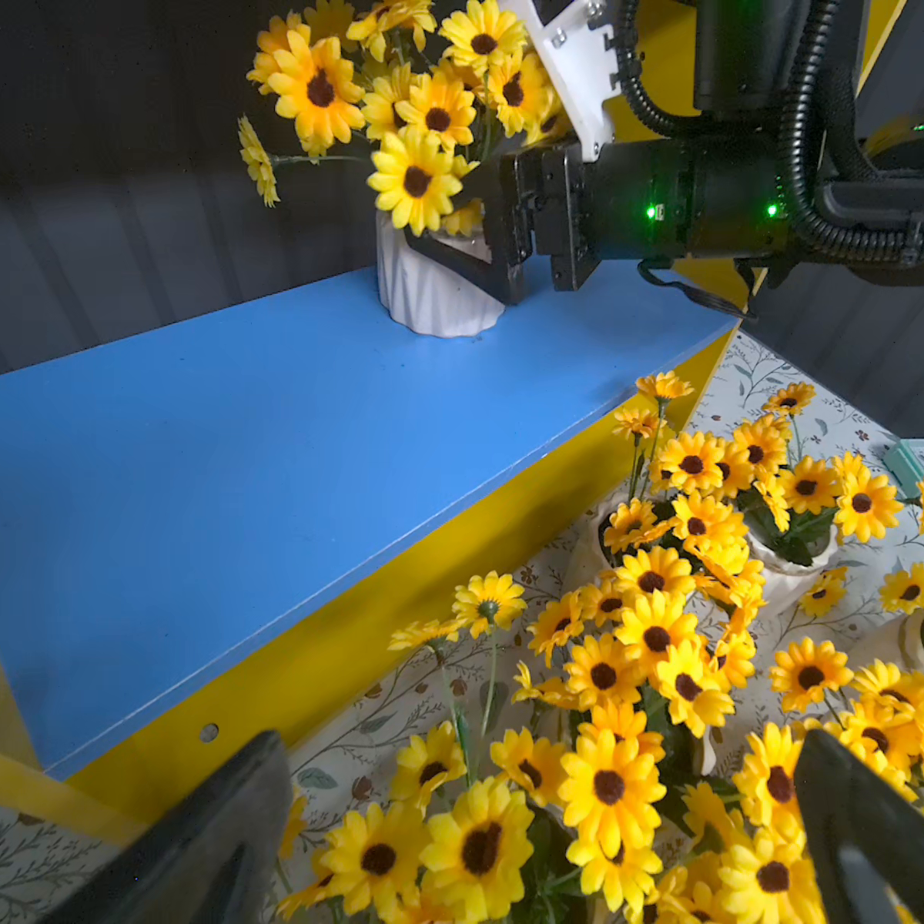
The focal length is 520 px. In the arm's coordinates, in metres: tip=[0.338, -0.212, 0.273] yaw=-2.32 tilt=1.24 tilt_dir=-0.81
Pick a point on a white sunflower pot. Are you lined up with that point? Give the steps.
White sunflower pot: pixel (429, 299)
Going straight down, the gripper lands at: (488, 856)
Gap right in the picture: about -0.058 m
Gap up in the picture: about 0.267 m
Picture right, in the arm's axes = (cos(yaw), sin(yaw)) = (cos(-2.32), sin(-2.32)) = (-0.681, -0.732)
Picture up, in the arm's axes = (-sin(yaw), cos(yaw)) = (0.732, -0.681)
Move = gap right * picture right + gap up * picture up = -0.058 * (-0.681, -0.732) + 0.267 * (0.732, -0.681) = (0.235, -0.139) m
Target = tip + move = (0.338, -0.212) + (0.235, -0.139) = (0.573, -0.351) m
Distance to move = sqrt(0.235^2 + (-0.139)^2) = 0.273 m
Lined up (within 0.02 m)? 0.273 >= 0.02, so no
